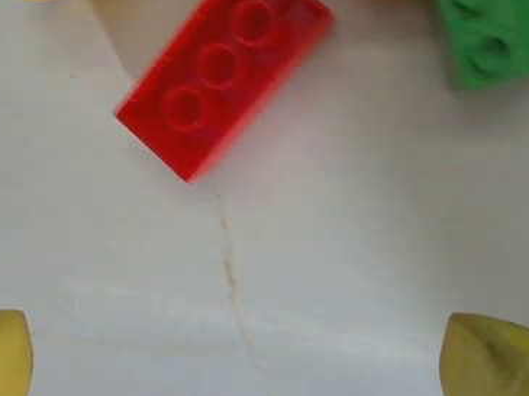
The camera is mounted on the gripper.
Poking the small green brick seen at (497,21) so it moves toward the image's vertical centre line: right or left side? right
Which way does the small green brick seen at (497,21) travel if it's shoved outward, away from the photo's middle, right or left? right
